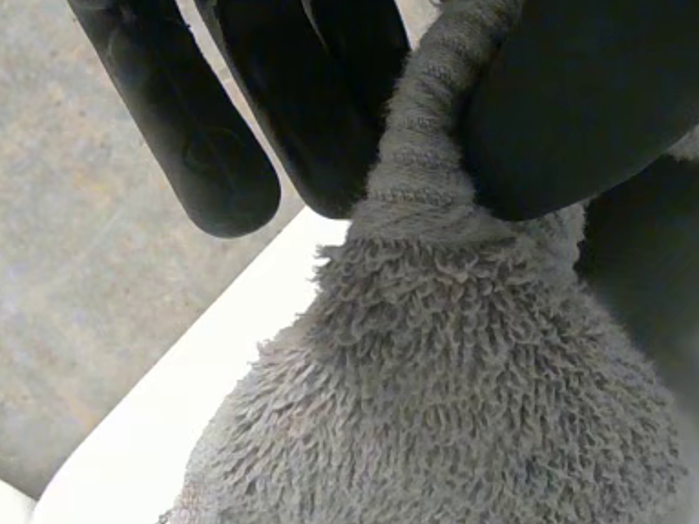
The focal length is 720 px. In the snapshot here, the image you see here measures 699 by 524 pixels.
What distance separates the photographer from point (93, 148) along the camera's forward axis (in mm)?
655

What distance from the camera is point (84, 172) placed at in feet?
2.156

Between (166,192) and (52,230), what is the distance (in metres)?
0.103

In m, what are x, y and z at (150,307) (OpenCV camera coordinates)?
(-0.185, 0.042, 0.698)

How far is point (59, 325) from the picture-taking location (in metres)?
0.684

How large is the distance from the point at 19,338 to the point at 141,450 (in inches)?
7.78

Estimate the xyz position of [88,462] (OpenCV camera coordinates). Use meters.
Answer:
(-0.222, 0.171, 0.647)

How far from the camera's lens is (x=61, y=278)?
67.5 cm

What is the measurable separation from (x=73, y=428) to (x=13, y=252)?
0.573 feet

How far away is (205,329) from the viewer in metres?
0.664

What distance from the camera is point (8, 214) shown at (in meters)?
0.652

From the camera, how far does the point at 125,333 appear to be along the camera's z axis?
0.699m

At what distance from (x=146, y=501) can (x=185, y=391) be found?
4.43 inches

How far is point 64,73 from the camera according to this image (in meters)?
0.635

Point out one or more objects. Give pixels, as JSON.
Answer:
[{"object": "towel", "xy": [440, 495]}]
